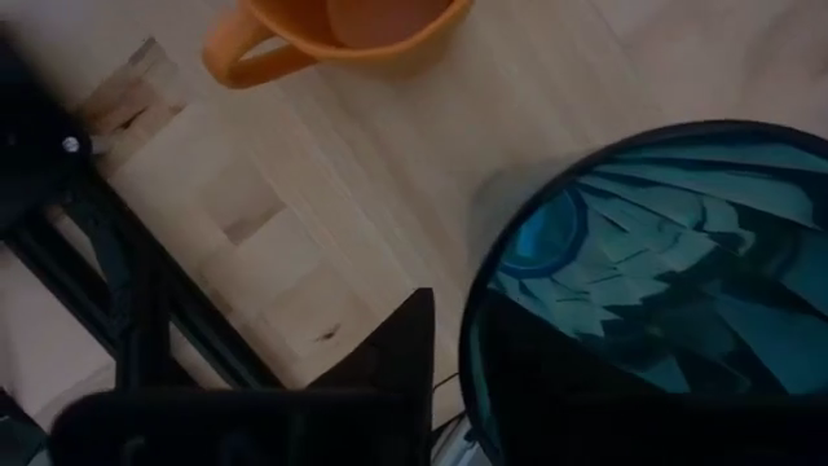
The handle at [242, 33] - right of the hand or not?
no
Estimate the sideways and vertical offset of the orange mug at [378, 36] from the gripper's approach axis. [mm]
It's 30 mm to the left and 79 mm up in the gripper's frame.
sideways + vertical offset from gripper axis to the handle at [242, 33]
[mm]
To center the handle at [242, 33] on the tool axis, the gripper moves 71 mm to the left and 73 mm up.
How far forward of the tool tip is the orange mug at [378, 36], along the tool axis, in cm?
Roughly 13.8 cm.
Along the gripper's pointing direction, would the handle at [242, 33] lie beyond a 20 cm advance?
no
